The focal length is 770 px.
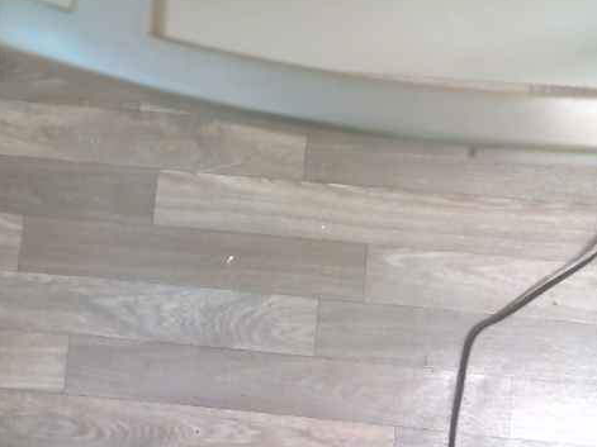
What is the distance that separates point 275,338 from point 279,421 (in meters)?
0.090

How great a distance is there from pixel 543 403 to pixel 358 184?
0.312m

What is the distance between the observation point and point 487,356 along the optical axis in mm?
865

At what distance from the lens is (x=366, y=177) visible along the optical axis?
0.877m

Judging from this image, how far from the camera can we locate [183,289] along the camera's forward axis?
867 mm

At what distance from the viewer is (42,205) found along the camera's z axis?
0.873 m

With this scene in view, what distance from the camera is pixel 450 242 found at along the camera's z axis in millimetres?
873

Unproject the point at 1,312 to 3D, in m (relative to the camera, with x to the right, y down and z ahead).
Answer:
(-0.336, 0.101, 0.863)

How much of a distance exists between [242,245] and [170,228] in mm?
85

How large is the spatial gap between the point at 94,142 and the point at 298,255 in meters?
0.269

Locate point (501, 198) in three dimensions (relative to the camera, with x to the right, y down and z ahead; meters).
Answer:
(0.227, -0.029, 0.877)

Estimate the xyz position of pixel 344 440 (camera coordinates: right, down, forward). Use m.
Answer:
(0.050, 0.238, 0.857)

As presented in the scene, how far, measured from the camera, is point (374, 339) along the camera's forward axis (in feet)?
2.839

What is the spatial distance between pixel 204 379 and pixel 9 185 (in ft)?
1.036

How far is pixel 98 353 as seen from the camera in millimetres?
861

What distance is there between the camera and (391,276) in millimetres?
870

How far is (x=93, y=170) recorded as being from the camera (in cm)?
87.6

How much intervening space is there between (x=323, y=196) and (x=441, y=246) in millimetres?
143
